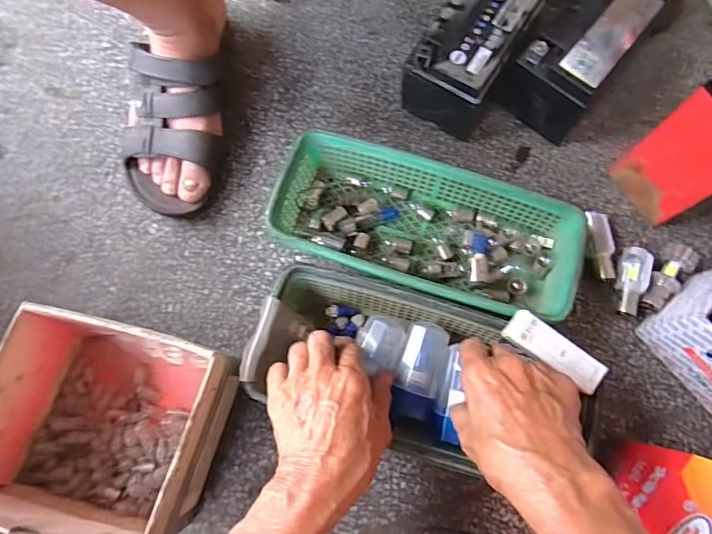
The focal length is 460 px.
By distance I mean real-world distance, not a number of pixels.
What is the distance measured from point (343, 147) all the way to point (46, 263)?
329 millimetres

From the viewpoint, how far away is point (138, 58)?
0.473 meters

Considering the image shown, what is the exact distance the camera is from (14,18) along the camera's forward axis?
578 millimetres

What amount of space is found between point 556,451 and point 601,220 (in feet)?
0.976

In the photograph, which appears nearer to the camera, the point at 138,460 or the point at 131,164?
the point at 138,460

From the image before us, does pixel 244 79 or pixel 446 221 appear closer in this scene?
pixel 446 221

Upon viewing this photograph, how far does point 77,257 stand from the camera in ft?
1.624

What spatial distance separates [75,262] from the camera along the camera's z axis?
493 millimetres

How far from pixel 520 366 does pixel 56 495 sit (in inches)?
15.67

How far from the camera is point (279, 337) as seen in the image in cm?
42.4

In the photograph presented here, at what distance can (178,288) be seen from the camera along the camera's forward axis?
0.482 metres

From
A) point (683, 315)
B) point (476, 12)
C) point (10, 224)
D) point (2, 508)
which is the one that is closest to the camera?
point (2, 508)

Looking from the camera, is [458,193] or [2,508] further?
[458,193]

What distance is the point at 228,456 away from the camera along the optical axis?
439mm

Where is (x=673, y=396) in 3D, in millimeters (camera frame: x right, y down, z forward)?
(314, 128, 445)

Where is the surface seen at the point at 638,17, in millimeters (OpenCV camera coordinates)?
(288, -254, 447)

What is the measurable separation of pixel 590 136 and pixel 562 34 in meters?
0.127

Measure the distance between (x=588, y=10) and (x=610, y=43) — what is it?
48 mm

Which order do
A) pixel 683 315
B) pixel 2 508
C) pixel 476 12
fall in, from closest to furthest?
pixel 2 508, pixel 683 315, pixel 476 12

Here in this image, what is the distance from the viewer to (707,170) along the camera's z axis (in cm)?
38.1

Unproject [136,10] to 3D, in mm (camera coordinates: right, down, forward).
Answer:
(-192, -226, 408)

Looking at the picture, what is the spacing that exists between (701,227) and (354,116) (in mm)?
409

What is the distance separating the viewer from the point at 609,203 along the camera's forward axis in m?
0.499
